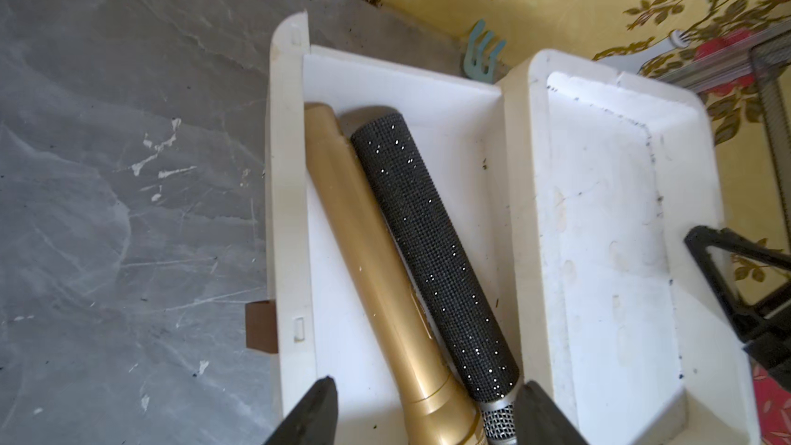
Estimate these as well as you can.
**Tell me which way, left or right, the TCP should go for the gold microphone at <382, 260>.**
Left.

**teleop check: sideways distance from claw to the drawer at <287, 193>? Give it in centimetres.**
Left by 5.6 centimeters.

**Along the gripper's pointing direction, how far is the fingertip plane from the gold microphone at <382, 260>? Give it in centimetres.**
9.1 centimeters.

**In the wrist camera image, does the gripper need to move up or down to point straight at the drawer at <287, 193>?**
Up.

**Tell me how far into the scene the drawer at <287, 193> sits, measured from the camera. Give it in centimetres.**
13.1 centimeters.

